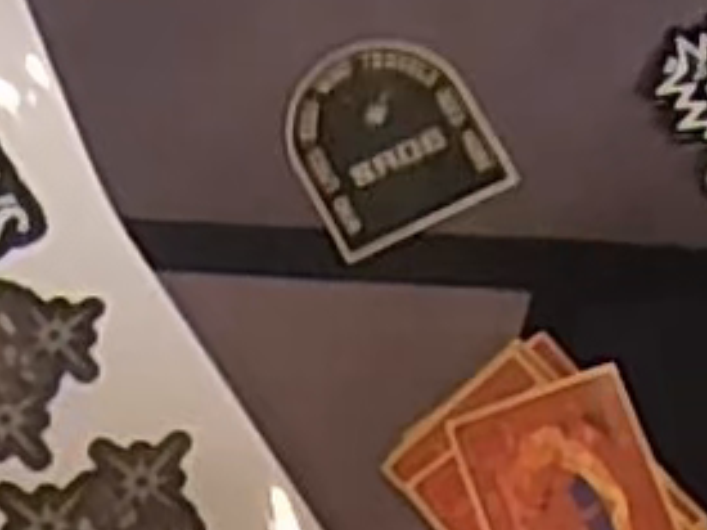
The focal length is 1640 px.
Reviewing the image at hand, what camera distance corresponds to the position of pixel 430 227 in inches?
20.25

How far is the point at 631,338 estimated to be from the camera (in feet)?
1.621

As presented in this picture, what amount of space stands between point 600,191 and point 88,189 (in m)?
0.155

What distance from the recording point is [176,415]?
458 millimetres

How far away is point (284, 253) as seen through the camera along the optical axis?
1.679 ft

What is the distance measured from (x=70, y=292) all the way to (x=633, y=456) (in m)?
0.168

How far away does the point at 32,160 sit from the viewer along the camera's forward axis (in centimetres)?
49.5

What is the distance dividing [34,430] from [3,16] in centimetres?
13.6

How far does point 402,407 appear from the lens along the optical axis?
1.613 feet

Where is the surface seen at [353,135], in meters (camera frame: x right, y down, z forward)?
(0.000, -0.041, 0.525)

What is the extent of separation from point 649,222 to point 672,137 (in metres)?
0.029

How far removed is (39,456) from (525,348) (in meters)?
0.143

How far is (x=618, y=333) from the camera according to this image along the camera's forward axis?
0.495m

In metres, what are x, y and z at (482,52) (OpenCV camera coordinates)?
(0.042, -0.069, 0.532)

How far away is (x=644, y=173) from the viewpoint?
0.512 m

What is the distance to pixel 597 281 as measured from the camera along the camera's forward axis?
504mm

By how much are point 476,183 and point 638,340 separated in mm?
72

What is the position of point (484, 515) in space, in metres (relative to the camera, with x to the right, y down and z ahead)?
(0.038, 0.072, 0.470)
